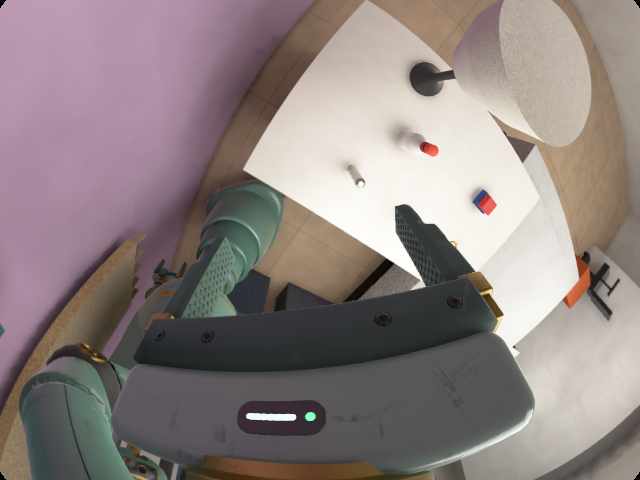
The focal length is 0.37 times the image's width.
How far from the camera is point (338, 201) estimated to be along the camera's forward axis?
68.7cm

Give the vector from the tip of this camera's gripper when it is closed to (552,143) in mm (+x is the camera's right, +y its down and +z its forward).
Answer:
(309, -122, 32)

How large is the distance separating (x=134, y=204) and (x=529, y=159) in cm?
180.0

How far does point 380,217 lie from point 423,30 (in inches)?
50.20

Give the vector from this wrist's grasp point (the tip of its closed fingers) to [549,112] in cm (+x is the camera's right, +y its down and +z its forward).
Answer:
(29.1, -15.4, 1.3)

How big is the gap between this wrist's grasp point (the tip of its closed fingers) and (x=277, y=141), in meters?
0.52

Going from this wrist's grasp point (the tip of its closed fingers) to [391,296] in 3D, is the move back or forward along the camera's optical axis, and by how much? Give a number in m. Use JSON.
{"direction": "back", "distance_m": 0.089}

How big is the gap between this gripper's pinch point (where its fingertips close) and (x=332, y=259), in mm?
1604

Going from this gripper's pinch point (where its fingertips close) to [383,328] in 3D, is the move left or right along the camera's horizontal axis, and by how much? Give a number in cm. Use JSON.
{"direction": "right", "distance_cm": 2.2}

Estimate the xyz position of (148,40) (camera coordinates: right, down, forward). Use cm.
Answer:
(-35.7, -41.6, 27.6)

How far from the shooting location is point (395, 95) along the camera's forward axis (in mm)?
530

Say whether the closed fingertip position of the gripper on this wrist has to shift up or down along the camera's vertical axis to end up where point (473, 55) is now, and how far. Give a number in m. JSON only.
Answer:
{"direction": "up", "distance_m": 0.231}

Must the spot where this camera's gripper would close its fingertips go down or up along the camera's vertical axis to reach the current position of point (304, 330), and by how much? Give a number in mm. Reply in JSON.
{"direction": "down", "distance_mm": 28}

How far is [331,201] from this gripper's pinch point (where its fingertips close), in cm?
54.6

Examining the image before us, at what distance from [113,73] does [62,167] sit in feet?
0.69

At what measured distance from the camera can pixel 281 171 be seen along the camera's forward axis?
637mm

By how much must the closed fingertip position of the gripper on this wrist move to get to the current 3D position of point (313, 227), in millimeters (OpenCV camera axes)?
(-38, -81, 1455)

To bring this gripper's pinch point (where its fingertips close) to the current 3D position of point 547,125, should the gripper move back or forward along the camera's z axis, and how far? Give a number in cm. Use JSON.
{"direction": "forward", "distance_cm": 2.2}

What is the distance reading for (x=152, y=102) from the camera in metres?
0.45

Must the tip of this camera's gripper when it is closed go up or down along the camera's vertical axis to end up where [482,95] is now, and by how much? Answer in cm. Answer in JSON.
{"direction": "up", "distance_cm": 19.3}
